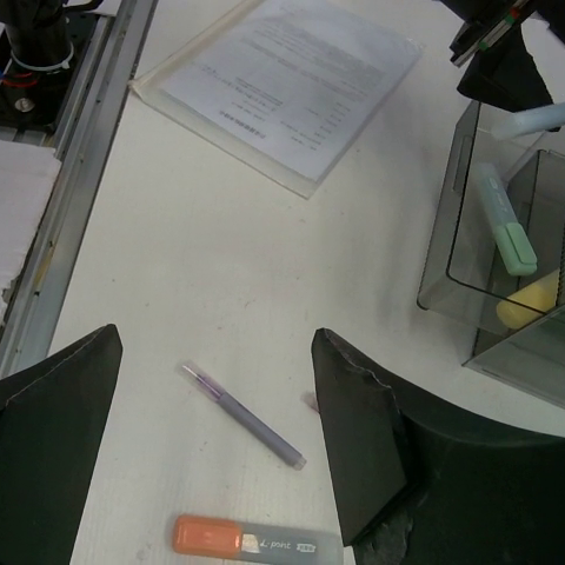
1. If you convert top-origin pixel y to y-up coordinates using y' = height - y, which has the larger y', the orange highlighter near column 201, row 536 or the green highlighter near column 520, row 259? Format: JSON
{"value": "the green highlighter"}
2. A tight bounding box around the orange highlighter near column 201, row 536 must grow to also include the green highlighter near column 520, row 259. Which side edge has to be pushed outward, the right or left one? Format: JSON
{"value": "right"}
3. If the arm adds an item to the right end of the row formed by the orange highlighter near column 201, row 536 and the green highlighter near column 520, row 259, which one does it go next to, the green highlighter near column 520, row 259 or the orange highlighter near column 201, row 536? Format: JSON
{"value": "the green highlighter"}
